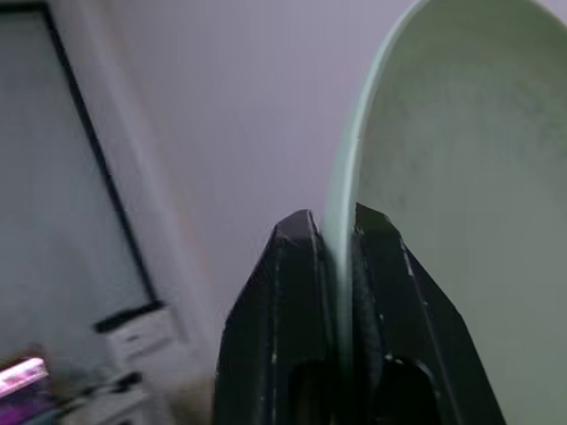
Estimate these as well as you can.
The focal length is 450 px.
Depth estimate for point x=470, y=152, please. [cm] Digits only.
13.9

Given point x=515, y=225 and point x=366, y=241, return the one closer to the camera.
point x=366, y=241

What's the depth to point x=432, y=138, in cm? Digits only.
13.1

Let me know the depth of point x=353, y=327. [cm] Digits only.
7.1

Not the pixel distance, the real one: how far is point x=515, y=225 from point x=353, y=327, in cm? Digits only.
10.0

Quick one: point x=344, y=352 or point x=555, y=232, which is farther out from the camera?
point x=555, y=232

